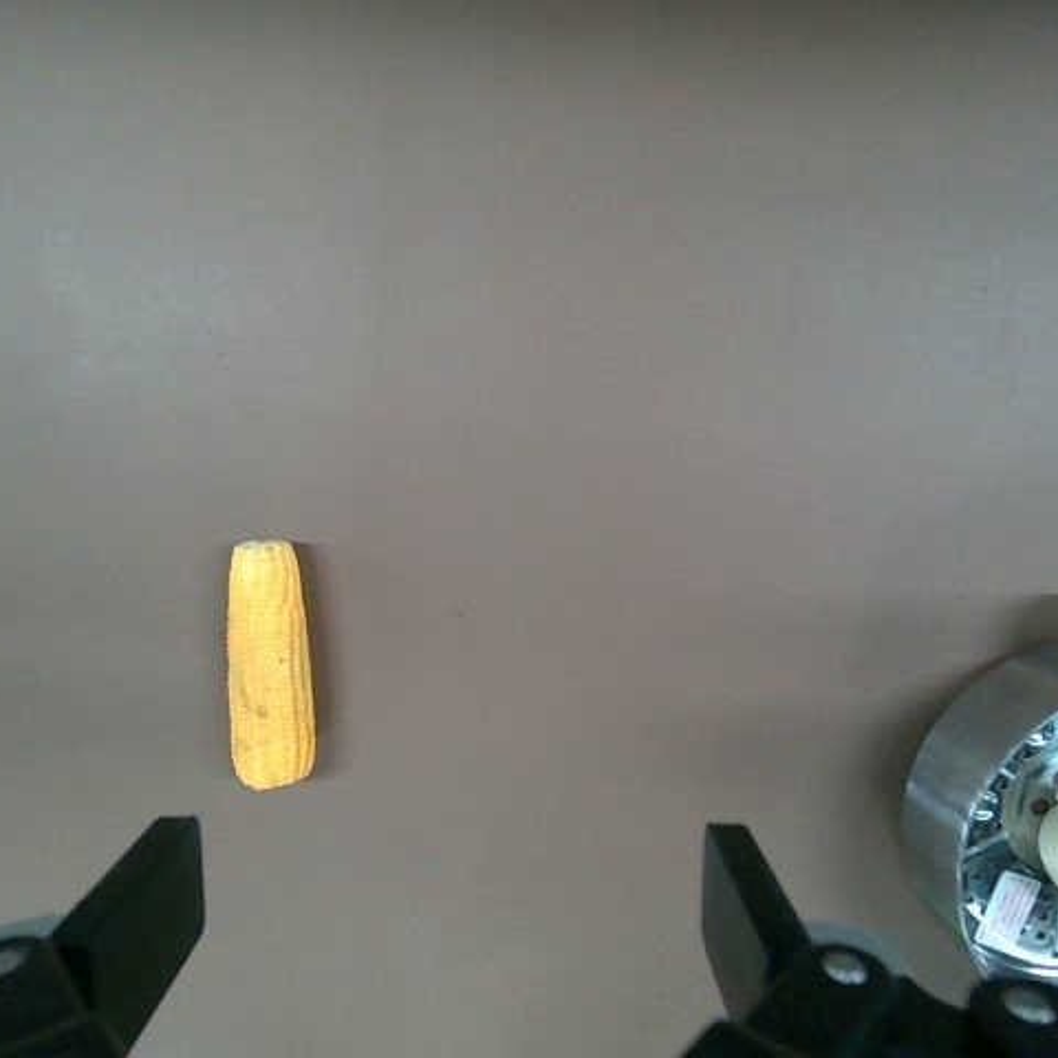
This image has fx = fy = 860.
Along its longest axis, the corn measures 151 millimetres.
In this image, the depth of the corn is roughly 516 millimetres.
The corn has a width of 47 millimetres.
